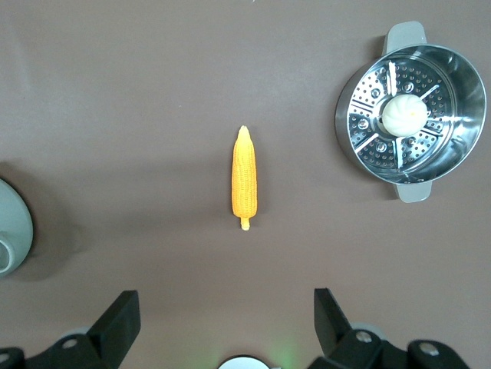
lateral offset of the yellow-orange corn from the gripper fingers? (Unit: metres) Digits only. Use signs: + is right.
+0.012
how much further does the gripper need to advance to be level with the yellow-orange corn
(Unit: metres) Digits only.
0.412
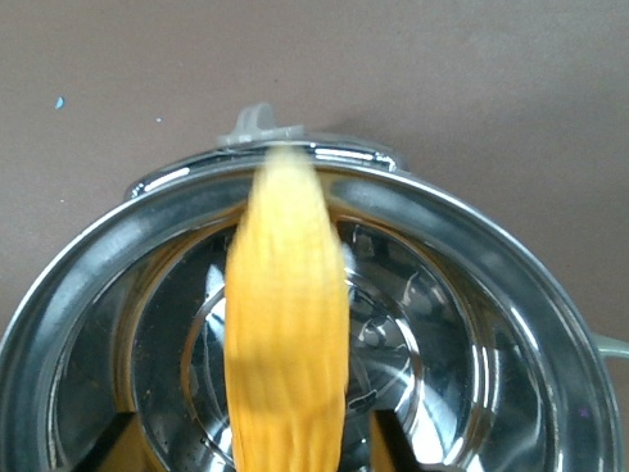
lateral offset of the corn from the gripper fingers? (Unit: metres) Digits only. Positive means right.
+0.009
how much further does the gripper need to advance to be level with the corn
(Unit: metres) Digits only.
0.016
